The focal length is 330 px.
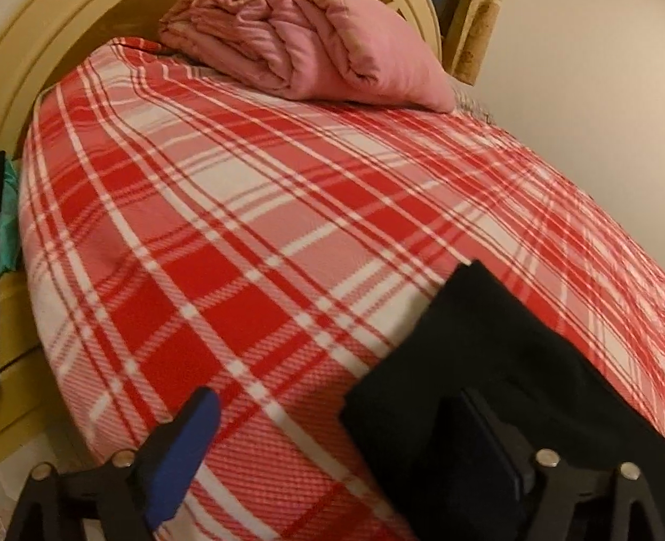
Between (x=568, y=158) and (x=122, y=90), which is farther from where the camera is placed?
(x=568, y=158)

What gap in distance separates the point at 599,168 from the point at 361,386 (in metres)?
2.121

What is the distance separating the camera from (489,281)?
17.6 centimetres

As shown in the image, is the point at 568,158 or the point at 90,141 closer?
the point at 90,141

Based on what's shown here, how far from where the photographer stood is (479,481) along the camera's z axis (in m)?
0.077

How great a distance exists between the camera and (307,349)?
5.75 inches

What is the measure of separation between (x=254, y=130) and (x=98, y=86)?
25.2cm

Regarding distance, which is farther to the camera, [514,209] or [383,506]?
[514,209]

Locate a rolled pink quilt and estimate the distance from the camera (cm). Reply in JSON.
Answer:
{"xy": [306, 30], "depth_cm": 35.5}

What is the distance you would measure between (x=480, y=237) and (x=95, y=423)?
0.979ft

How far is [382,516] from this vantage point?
0.100 meters

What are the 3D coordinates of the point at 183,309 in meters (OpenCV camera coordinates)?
(-0.073, 0.018, 0.147)

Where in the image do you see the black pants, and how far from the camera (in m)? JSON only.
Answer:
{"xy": [498, 361], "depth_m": 0.147}

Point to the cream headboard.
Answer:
[50,62]

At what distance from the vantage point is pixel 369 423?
0.392ft

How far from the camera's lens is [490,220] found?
11.63 inches

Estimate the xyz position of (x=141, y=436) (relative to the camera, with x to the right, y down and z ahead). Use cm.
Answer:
(-8.5, 7.0, 11.1)

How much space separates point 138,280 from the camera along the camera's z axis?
0.506 ft

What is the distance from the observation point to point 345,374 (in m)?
0.141
